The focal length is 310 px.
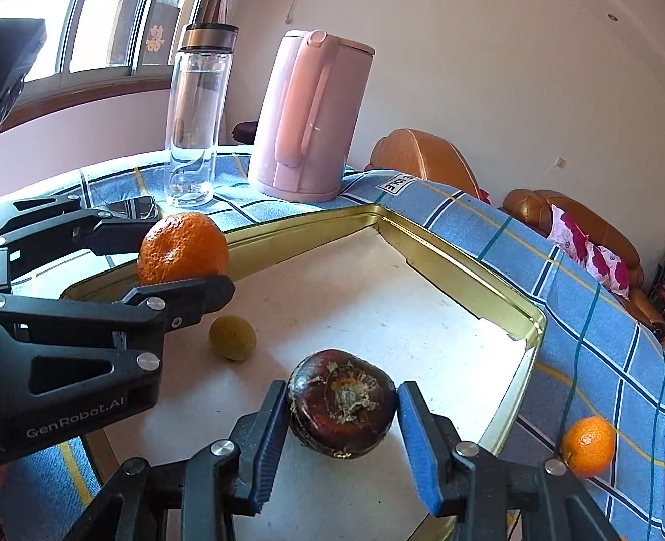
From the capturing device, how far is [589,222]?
205.2cm

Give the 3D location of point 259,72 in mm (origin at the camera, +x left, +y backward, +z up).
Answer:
(574, -2008, 1575)

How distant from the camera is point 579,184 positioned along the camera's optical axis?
2.126 metres

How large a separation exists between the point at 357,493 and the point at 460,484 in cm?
8.0

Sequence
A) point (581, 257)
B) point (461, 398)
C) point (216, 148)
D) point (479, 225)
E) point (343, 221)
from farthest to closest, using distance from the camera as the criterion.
point (581, 257), point (479, 225), point (216, 148), point (343, 221), point (461, 398)

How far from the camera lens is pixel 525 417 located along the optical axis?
6.96 inches

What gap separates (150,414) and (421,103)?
8.234 ft

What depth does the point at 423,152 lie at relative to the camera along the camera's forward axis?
48.21 inches

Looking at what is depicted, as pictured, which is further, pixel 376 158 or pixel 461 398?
pixel 376 158

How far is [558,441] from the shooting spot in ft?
0.521

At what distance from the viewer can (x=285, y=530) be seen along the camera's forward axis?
0.305ft

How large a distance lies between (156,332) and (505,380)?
224 millimetres

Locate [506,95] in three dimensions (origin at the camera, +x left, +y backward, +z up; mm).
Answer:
(-1367, -1902, 1468)

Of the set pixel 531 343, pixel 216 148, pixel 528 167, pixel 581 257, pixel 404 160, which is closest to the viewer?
pixel 531 343

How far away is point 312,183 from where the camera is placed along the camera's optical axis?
0.393 metres

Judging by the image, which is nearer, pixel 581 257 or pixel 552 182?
pixel 581 257

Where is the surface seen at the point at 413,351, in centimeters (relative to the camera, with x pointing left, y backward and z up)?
(-5.7, -20.6, -5.6)

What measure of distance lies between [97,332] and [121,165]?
1.244 feet

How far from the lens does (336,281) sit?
24.9 cm

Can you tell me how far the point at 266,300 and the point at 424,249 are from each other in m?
0.156

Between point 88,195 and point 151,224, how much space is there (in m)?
0.267

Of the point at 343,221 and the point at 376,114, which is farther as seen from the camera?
the point at 376,114

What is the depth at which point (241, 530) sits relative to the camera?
0.089 m
